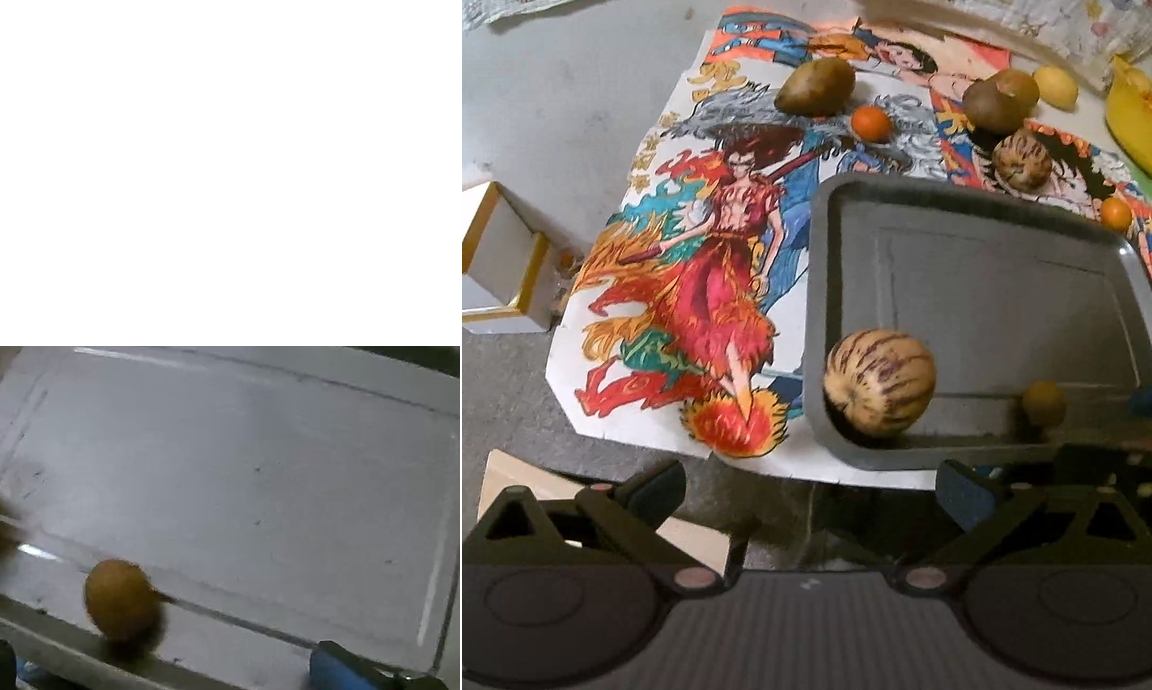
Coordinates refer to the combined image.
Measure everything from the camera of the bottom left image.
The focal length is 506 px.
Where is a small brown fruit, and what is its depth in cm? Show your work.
Location: (122, 600)
Edges: (98, 563), (140, 634)
Span in the image = √((140 - 98)² + (634 - 563)²) = 82 px
Physical span ≈ 3.1 cm
Distance = focal length × physical span / span in the image = 506 × 3.1 / 82 = 19.1 cm
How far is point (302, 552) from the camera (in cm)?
19.5
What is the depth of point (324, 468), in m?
0.206
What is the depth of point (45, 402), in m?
0.251
